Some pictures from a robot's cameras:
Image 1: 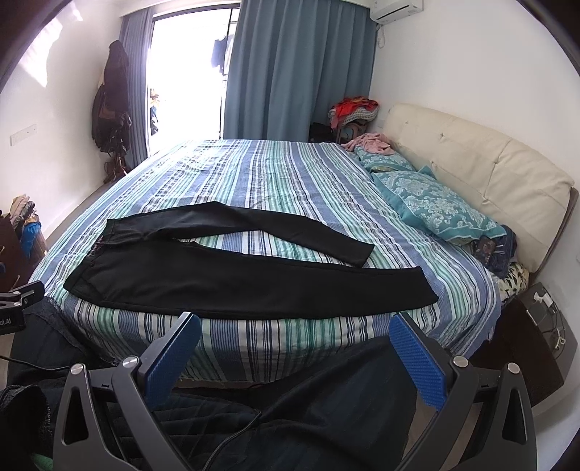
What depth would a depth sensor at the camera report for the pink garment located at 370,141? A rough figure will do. 1.52 m
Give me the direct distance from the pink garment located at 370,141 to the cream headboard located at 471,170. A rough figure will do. 0.89 m
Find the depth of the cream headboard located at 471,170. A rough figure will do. 0.80 m
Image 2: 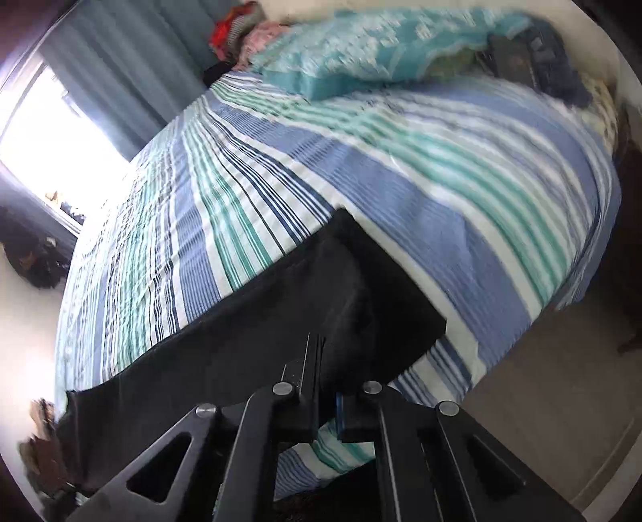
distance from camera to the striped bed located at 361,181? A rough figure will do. 0.22 m
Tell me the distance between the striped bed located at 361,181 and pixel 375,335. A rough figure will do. 0.15 m
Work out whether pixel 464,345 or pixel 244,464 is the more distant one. pixel 464,345
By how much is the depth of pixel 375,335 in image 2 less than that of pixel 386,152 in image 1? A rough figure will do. 1.20 m
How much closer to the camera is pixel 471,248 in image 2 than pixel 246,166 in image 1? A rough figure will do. 0.98 m
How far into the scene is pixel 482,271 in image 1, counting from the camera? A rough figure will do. 0.54 m
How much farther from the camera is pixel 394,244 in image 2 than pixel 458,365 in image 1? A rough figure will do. 0.12 m
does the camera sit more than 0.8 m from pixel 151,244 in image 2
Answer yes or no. no
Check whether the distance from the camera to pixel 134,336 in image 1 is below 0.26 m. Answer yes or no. no
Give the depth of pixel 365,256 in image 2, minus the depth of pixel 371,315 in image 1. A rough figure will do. -0.26 m
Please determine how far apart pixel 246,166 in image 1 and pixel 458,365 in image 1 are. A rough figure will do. 1.22 m
